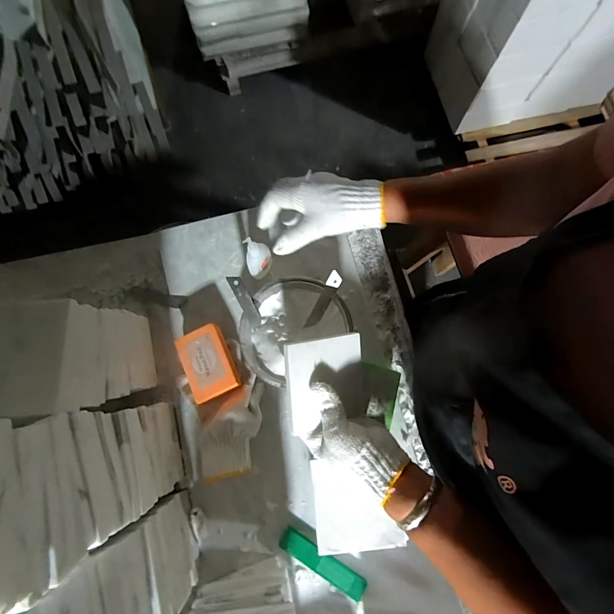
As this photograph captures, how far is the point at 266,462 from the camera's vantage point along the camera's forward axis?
43.9 cm

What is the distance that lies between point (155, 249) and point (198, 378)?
22.8cm

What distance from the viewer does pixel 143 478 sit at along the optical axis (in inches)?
13.30

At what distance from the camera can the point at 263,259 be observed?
0.453 meters

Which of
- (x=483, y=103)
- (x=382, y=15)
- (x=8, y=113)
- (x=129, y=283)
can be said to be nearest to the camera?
(x=129, y=283)

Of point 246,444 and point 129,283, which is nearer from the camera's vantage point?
point 246,444

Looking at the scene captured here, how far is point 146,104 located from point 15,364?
1295mm

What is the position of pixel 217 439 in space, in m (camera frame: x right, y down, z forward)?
(-0.114, 0.169, 0.416)

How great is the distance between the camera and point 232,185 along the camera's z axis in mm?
1431

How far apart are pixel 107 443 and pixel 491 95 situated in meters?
1.502

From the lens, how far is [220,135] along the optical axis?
151.9 centimetres

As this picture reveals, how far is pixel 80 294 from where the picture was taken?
1.624ft

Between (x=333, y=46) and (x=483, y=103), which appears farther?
(x=333, y=46)

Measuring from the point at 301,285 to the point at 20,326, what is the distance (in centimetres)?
30.3

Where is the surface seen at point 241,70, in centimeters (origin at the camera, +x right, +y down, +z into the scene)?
(-29.5, -106.3, 146.4)

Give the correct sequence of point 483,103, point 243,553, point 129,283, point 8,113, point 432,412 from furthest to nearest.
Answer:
point 483,103 → point 8,113 → point 129,283 → point 243,553 → point 432,412

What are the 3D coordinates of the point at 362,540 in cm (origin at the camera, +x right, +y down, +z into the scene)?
(6.3, 26.5, 37.0)

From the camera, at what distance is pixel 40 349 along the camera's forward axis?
0.288 metres

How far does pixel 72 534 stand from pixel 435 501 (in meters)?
0.302

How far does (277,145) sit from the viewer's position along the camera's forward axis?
150.8 cm

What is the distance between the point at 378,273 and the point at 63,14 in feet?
4.241

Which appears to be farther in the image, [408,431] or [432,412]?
[408,431]

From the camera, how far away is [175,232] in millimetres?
517
